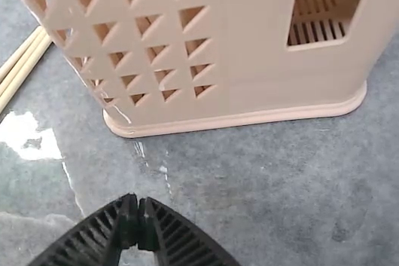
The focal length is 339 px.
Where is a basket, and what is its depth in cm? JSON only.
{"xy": [218, 59], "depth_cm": 14.0}
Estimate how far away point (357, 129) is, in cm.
17.6
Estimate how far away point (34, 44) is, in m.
0.25
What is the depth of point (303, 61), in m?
0.14
